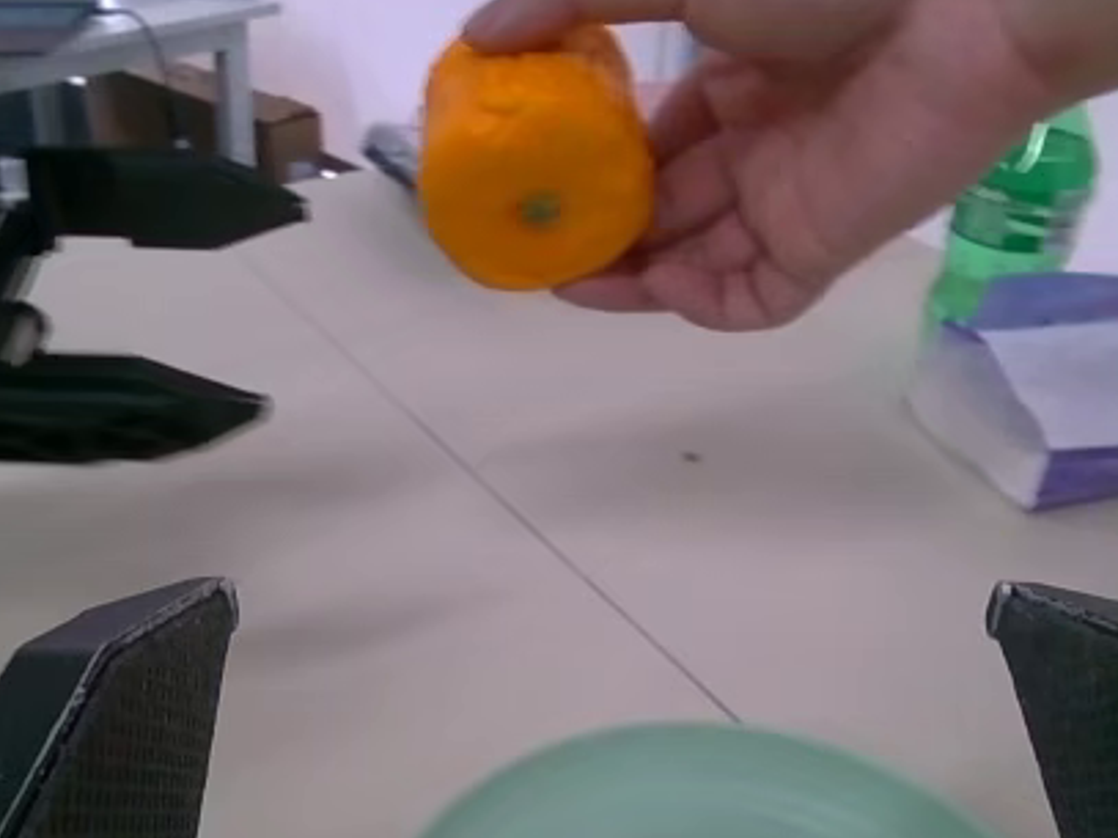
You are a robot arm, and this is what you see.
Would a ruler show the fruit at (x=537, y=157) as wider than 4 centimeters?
Yes.

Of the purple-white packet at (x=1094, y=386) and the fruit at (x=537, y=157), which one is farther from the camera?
The purple-white packet.

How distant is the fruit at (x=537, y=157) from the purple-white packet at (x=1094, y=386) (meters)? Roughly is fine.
~0.34 meters.

